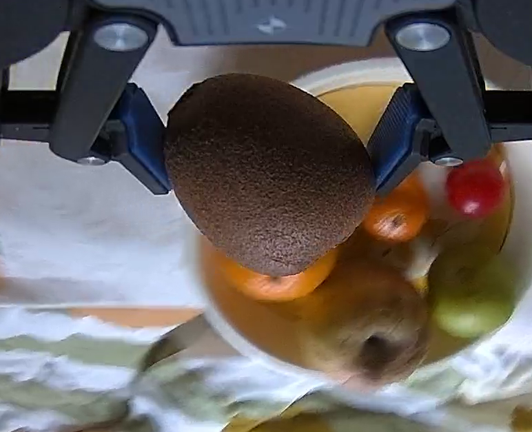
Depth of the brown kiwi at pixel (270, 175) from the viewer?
About 11.3 centimetres.

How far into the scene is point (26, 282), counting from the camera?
About 31.0 centimetres.

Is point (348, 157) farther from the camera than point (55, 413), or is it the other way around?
Point (55, 413).

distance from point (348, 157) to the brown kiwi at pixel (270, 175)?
About 2.0 centimetres.

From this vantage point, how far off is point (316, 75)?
About 20.6 centimetres.

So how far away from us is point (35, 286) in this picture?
About 31.3 centimetres.

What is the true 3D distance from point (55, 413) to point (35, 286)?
About 45.3 centimetres.

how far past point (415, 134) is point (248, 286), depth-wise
About 14.4 centimetres.

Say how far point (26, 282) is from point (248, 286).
About 16.3 centimetres.

